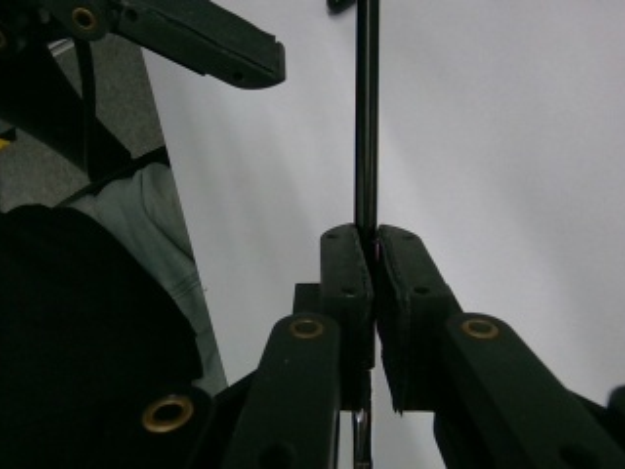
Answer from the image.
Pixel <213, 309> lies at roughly 22.3 cm from the camera.
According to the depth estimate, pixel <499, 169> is 20.7 cm from the camera.
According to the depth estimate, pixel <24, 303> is 26.3 cm from the camera.
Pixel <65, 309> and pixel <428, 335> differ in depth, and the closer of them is pixel <428, 335>.
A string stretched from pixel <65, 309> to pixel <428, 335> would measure 26.6 cm.
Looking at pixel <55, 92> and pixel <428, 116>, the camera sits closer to pixel <428, 116>.
